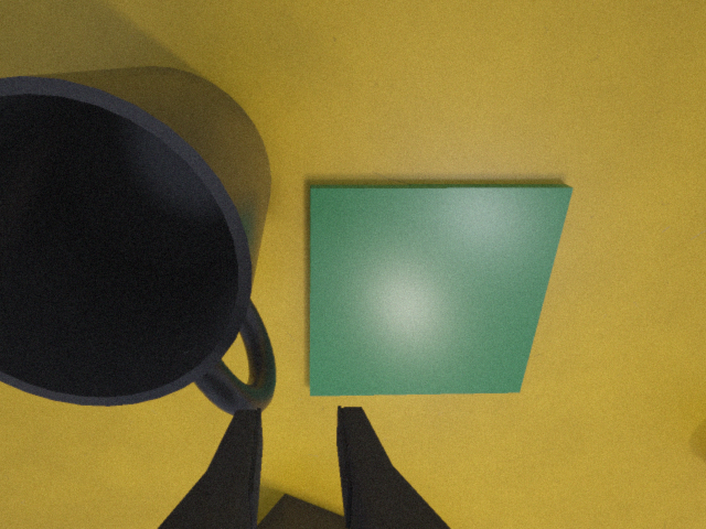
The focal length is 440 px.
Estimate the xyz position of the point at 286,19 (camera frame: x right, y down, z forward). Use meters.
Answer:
(-0.022, -0.081, 0.146)

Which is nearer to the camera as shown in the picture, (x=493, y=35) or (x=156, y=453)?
(x=493, y=35)

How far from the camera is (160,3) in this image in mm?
139

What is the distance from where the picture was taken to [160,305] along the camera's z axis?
5.80 inches

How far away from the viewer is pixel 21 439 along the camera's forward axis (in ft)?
0.680

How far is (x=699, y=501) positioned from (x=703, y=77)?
0.243 metres

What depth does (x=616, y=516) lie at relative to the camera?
277mm

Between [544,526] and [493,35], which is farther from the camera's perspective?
[544,526]

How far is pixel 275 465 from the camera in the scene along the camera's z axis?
0.232 m

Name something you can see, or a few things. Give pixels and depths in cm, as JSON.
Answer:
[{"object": "mug", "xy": [85, 234], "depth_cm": 15.8}, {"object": "tile", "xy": [428, 284], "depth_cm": 18.9}]

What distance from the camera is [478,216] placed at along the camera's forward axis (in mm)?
178

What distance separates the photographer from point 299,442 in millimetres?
227

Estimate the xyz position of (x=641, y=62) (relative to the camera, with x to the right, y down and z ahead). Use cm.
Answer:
(10.0, -7.1, 16.6)

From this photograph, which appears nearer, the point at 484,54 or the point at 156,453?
the point at 484,54

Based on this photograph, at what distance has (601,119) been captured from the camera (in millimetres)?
173

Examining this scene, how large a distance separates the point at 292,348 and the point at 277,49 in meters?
0.124

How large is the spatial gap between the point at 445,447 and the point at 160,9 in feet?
0.764

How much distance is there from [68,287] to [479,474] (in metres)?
0.224
